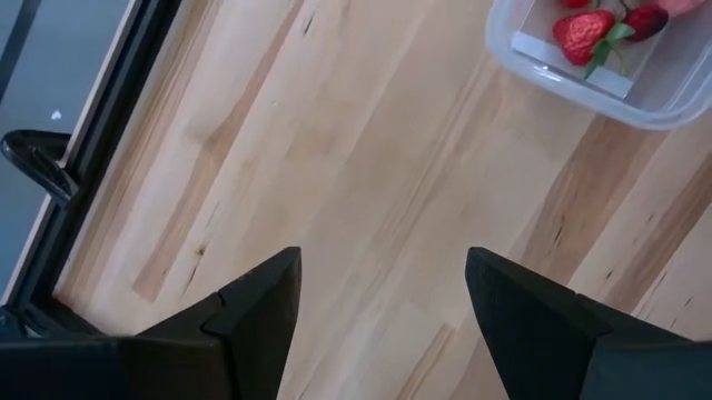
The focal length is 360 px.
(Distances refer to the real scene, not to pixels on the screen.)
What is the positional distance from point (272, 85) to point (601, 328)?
10.62 inches

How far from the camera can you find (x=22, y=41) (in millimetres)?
1312

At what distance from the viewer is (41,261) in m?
0.309

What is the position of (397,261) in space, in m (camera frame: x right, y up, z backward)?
(0.029, -0.044, -0.271)

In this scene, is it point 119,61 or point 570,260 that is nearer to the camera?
point 570,260

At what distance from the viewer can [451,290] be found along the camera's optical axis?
26.5 cm

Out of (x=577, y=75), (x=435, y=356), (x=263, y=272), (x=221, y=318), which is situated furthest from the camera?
(x=435, y=356)

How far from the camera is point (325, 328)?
0.927 feet

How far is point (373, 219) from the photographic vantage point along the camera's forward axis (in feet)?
0.892

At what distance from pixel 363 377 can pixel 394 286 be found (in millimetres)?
77

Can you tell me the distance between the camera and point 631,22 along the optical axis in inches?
8.75

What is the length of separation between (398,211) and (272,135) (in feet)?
0.378

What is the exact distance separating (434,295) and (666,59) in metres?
0.218

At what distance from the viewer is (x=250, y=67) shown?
28.2 cm

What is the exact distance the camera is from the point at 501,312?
8.6 cm

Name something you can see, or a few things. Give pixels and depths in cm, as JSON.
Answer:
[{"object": "strawberry", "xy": [584, 35], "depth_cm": 21.3}]

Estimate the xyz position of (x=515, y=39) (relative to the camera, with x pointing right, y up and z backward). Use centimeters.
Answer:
(10.8, 11.3, -24.7)

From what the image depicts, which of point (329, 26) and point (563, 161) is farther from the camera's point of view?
point (329, 26)
